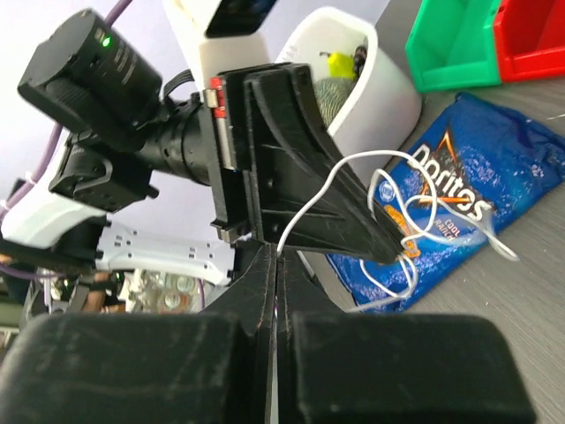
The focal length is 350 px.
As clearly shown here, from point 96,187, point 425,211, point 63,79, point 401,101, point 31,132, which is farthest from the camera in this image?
point 31,132

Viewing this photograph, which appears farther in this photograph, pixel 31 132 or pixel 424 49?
pixel 31 132

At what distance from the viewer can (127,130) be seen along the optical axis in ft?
0.741

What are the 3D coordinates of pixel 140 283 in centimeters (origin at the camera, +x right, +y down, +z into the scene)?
(-41.8, 20.9, 100.6)

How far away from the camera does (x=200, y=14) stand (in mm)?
168

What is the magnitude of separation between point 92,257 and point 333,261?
0.343 metres

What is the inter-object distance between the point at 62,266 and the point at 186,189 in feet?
1.282

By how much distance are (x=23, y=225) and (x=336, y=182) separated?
37.4 centimetres

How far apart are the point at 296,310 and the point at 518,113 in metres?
0.422

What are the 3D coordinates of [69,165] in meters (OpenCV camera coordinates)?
(-0.155, -0.033, 0.247)

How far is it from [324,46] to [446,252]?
0.411m

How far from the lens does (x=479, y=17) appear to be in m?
0.476

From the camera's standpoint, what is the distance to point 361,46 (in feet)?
1.794

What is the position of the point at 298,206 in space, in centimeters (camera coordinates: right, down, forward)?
(0.9, -0.3, 20.2)

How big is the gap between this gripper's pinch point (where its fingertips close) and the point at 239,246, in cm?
41.8

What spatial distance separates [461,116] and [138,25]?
1.821 feet

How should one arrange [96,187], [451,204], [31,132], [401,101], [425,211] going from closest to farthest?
[96,187]
[451,204]
[425,211]
[401,101]
[31,132]

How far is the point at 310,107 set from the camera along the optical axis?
0.644 feet

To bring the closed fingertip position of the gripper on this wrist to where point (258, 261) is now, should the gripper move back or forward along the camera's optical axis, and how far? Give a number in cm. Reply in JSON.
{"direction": "back", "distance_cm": 2.9}

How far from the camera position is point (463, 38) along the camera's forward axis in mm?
488

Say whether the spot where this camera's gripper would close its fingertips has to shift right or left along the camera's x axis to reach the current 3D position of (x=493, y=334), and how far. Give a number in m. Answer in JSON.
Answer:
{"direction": "right", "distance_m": 0.023}

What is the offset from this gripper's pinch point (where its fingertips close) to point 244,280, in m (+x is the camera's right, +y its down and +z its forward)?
(-0.009, 0.002, -0.048)

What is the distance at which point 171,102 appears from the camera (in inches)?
9.24

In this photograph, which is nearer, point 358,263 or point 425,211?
point 425,211

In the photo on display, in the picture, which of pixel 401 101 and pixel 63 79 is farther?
pixel 401 101

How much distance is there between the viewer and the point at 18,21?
0.544 metres

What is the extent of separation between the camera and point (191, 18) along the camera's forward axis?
0.172 metres
